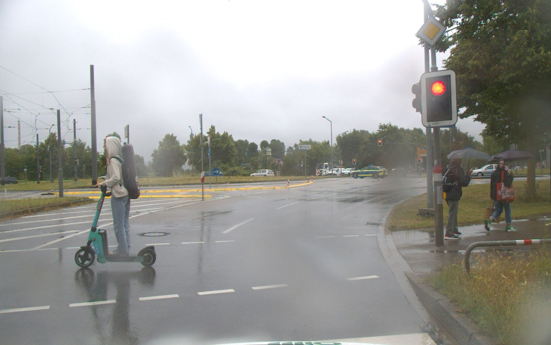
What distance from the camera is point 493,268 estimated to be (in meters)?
5.46

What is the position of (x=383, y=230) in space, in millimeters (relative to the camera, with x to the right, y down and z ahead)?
(2486, 1379, 11128)

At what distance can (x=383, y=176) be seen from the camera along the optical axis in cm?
5713

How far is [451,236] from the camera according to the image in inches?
380

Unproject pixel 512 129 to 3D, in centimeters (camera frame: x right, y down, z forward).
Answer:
(1214, -201, 2421)

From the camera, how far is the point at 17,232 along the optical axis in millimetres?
10757

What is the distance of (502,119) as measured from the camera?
79.5 ft

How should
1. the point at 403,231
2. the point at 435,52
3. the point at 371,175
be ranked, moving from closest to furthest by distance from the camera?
the point at 435,52, the point at 403,231, the point at 371,175

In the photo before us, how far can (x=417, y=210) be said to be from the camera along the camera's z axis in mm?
14486

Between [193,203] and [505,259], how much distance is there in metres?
13.9

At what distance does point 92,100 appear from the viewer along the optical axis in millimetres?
34670

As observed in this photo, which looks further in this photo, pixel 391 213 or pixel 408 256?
pixel 391 213

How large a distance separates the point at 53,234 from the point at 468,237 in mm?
8990

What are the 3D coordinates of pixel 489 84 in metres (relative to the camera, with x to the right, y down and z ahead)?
(7.61, -2.93, 16.83)

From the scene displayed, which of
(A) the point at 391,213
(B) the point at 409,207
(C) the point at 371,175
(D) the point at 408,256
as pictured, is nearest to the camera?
(D) the point at 408,256

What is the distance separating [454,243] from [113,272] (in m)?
6.25

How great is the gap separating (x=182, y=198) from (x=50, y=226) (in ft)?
32.5

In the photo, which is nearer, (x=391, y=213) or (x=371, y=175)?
(x=391, y=213)

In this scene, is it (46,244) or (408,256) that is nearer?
(408,256)

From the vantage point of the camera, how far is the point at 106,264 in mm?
6904

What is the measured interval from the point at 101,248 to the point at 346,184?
27.5 meters

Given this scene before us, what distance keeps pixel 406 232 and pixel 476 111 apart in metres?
10.5

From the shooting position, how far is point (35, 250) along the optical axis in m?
8.42
